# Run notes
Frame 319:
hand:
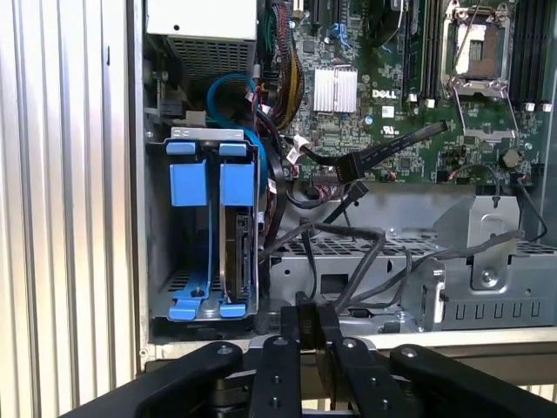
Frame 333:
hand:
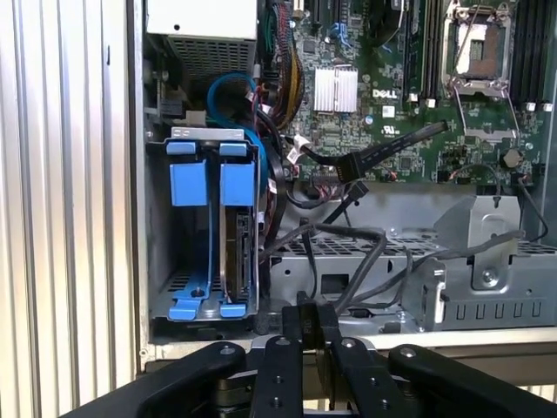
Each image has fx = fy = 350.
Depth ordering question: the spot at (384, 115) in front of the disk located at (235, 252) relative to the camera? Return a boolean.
False
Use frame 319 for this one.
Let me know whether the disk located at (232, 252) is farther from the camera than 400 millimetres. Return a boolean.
False
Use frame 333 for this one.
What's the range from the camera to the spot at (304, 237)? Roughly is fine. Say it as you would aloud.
Two hundred eighty-seven millimetres.
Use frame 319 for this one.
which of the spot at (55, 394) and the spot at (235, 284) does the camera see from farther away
The spot at (55, 394).
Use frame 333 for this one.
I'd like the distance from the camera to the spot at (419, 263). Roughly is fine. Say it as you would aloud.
Two hundred sixty-six millimetres.
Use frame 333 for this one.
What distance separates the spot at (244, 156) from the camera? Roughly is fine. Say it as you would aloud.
Two hundred twelve millimetres.
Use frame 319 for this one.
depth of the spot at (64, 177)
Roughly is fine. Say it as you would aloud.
Three hundred forty-eight millimetres.
